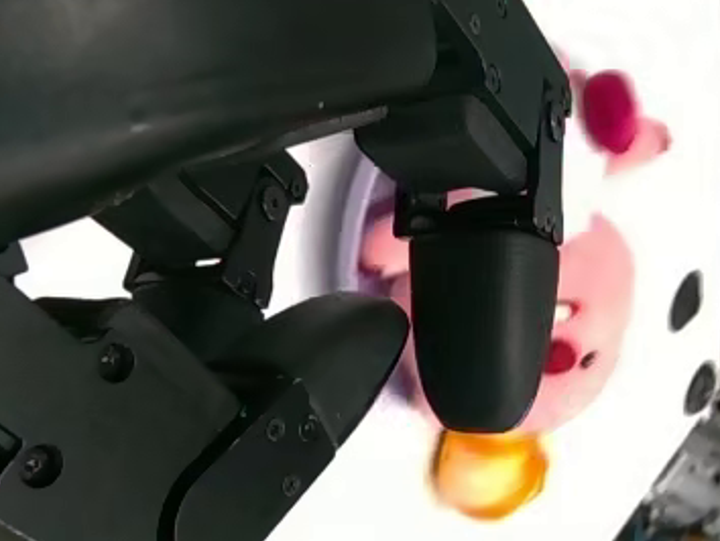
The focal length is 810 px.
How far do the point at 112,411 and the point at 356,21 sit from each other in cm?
4.7

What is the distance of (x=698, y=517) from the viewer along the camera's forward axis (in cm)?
258.0

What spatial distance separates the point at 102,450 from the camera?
84 mm

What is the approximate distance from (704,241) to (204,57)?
2.299 feet

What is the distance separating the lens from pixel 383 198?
0.357m

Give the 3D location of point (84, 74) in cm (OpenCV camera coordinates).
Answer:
(-2.1, -1.5, 6.4)

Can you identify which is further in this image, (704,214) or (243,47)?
(704,214)

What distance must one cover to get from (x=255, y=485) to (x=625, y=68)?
0.472 metres

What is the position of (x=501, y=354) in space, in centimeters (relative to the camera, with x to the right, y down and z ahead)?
(2.5, 1.5, 14.1)

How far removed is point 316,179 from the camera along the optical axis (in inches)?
13.76

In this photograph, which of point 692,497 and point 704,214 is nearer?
point 704,214

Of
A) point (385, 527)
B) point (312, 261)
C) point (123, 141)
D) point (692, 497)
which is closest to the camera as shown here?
point (123, 141)

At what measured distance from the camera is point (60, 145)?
0.064m

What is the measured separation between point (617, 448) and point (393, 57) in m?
0.681

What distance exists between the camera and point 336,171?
35.8 cm

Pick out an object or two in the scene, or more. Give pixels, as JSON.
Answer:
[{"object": "doll", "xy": [586, 287]}]

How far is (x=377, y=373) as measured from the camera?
125 mm

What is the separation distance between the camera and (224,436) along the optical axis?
3.89 inches
